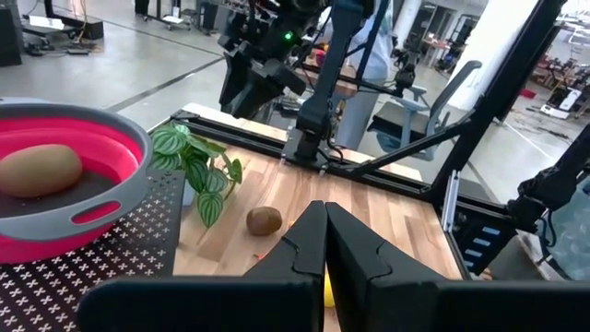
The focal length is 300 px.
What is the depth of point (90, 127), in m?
0.349
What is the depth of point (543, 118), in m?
4.591
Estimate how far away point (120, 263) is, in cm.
28.1
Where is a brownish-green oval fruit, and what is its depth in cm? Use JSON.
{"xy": [41, 169], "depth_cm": 29.9}
